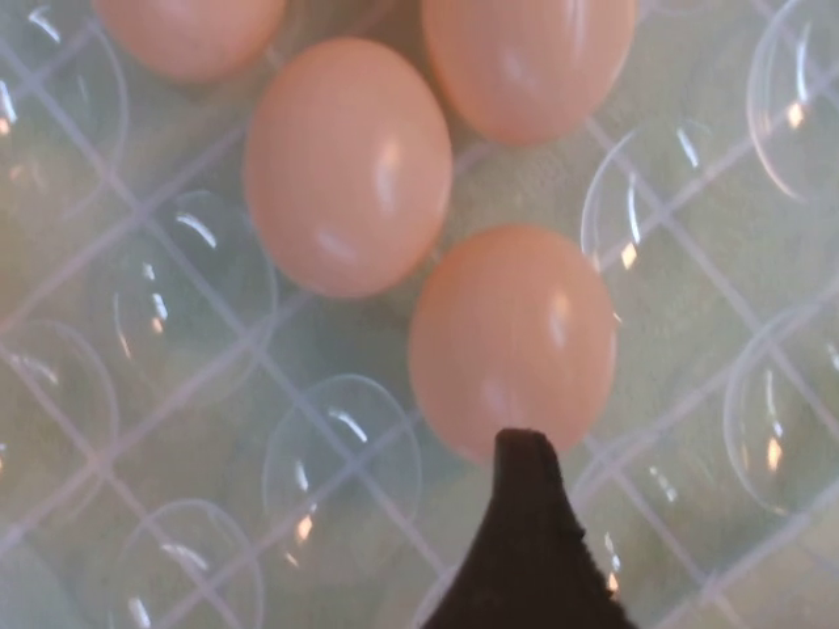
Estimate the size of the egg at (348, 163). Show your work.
Actual size ≈ 5.2 cm
Edges: (326, 294), (370, 43)
Size in pixels = √((370 − 326)² + (294 − 43)²) = 255 px
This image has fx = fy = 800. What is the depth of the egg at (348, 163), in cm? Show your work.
Depth = focal length × actual size ÷ size in pixels = 800 × 5.2 ÷ 255 = 16.3 cm
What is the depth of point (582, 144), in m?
0.192
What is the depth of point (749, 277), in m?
0.192
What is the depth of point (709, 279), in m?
0.192
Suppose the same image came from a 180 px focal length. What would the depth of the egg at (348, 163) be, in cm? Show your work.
Depth = focal length × actual size ÷ size in pixels = 180 × 5.2 ÷ 255 = 3.7 cm
